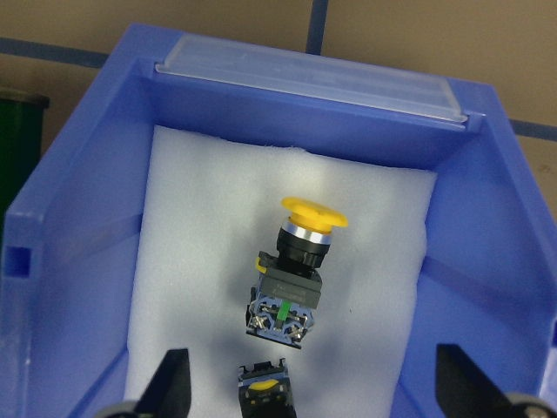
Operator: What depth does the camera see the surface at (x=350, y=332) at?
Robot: 251 millimetres
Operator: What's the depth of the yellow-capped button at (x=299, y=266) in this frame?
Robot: 217 millimetres
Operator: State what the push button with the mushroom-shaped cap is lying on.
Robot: The push button is lying on a white padded sheet inside the blue bin.
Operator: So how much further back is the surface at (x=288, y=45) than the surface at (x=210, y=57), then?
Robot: 54 millimetres
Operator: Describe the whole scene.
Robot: A blue plastic bin lined with a white padded sheet holds a push button with a yellow mushroom-shaped cap, and a smaller dark component with a yellow part lies nearer the camera. The bin sits on a brown surface with dark lines, with a dark green object at the left edge. Dark gripper fingers reach into view at the bottom left and bottom right.
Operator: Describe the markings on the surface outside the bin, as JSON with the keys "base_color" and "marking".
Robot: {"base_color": "brown", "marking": "dark straight lines"}
